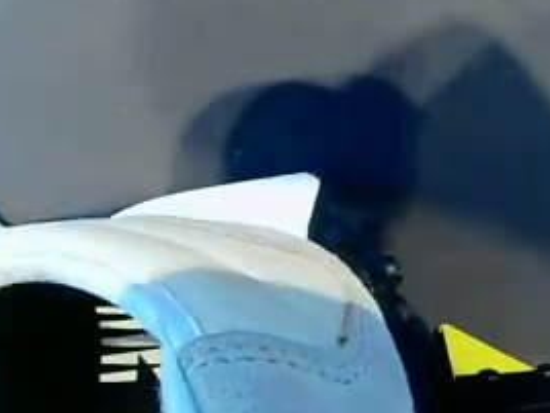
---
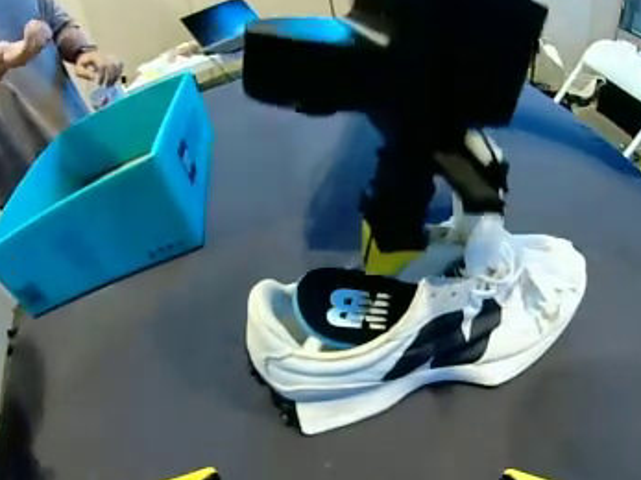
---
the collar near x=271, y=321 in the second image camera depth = 24.7cm
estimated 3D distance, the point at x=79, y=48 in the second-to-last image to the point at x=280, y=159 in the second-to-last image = 9.3cm
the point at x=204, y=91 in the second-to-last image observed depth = 14.5cm
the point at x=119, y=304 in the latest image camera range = 43.7cm
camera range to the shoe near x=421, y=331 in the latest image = 23.3cm
